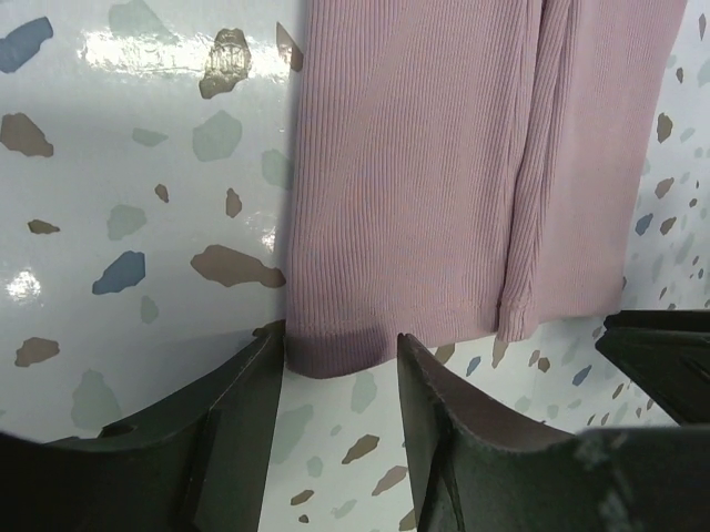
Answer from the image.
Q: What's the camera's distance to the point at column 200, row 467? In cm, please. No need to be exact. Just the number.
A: 7
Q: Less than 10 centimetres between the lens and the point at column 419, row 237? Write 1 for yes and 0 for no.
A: 0
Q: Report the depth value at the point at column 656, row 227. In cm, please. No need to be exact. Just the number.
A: 28
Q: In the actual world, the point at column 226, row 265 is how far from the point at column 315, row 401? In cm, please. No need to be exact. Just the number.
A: 7
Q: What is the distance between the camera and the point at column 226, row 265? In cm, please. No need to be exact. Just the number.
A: 14
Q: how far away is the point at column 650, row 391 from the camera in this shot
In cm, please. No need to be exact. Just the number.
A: 20
